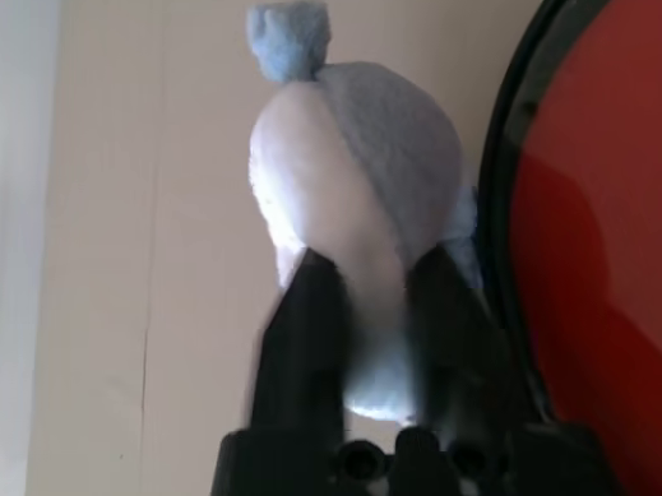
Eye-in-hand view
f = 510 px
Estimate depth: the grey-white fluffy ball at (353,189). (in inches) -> Looks like 4.3in.
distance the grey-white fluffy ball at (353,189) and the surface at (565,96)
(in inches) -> They're about 2.9in apart.
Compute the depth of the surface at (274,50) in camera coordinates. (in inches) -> The depth is 4.8in.
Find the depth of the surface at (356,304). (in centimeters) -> Close to 11.2cm.
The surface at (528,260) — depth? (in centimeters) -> About 14.5cm from the camera.
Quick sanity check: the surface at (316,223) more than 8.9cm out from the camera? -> Yep.
